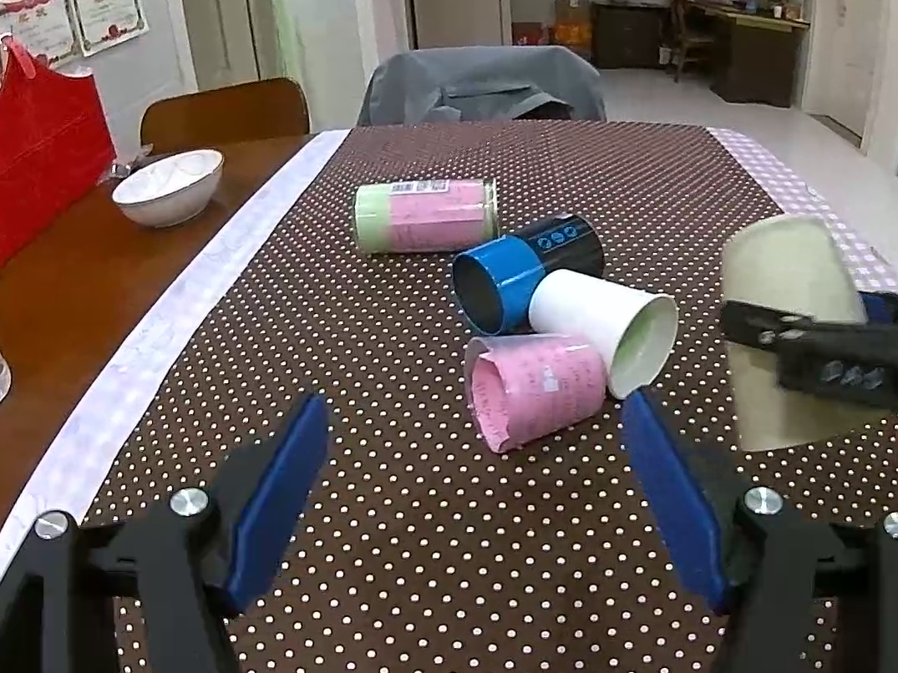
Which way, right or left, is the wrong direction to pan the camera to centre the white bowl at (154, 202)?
right
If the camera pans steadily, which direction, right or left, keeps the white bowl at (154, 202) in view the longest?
left
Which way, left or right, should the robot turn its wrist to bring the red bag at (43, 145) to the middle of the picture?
left
